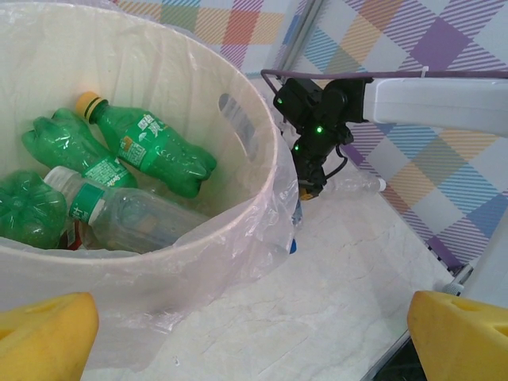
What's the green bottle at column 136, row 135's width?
Approximately 2.3 inches.
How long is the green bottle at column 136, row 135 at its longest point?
Approximately 6.2 inches.
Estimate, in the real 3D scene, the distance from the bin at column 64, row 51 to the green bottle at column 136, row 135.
Approximately 4.0 inches.
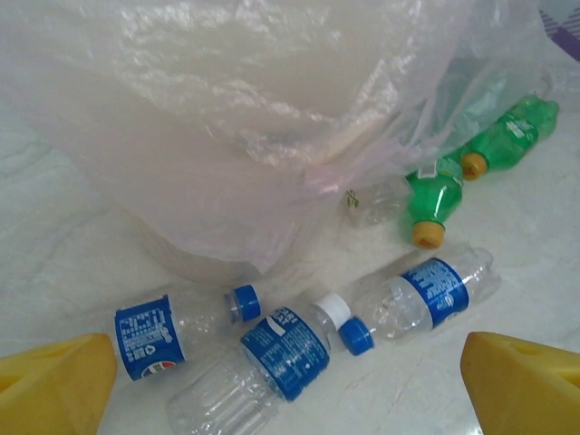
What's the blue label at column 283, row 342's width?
Approximately 1.8 inches.
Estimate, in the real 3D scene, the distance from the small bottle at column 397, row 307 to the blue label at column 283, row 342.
Approximately 4.1 inches.
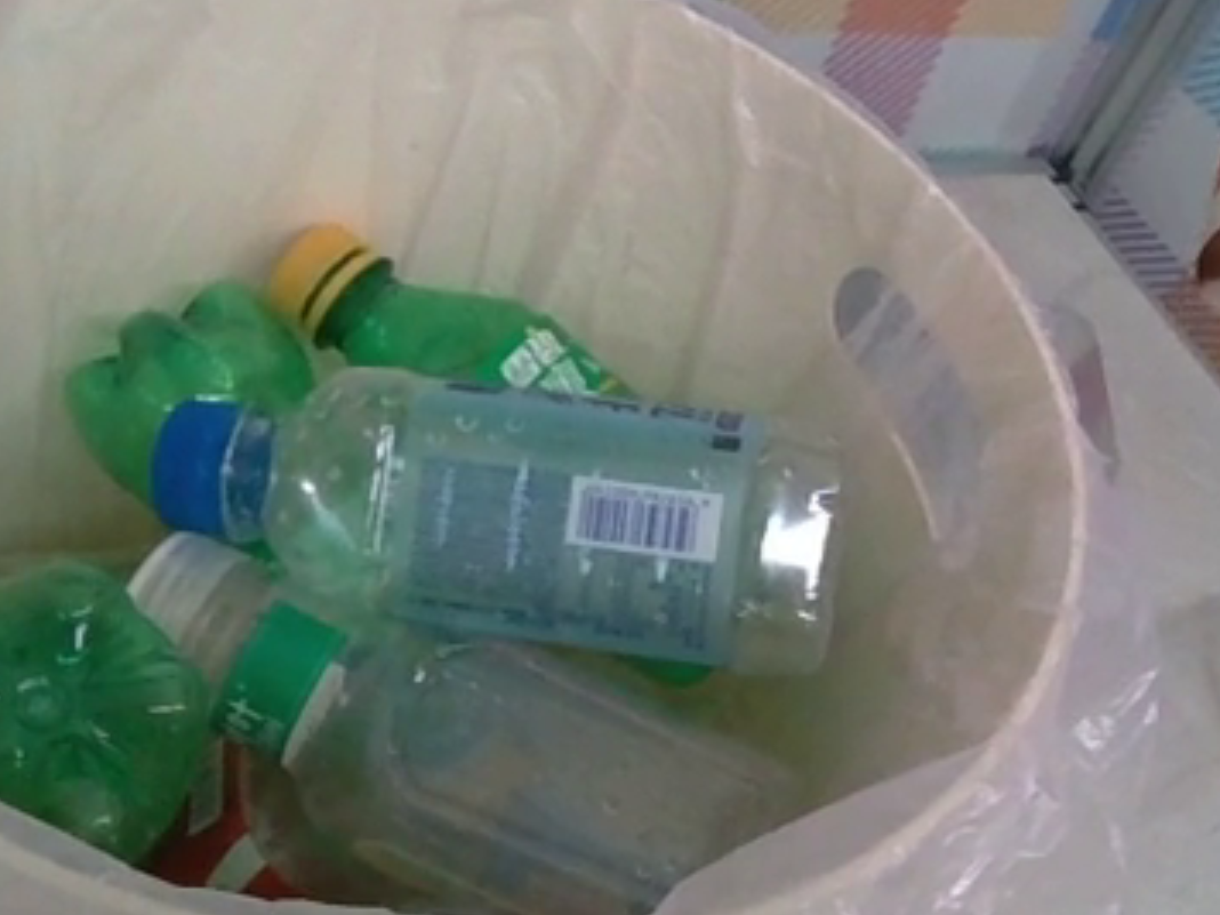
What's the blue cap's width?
Approximately 1.0 inches.
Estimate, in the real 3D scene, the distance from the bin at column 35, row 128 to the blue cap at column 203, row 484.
Approximately 3.6 inches.
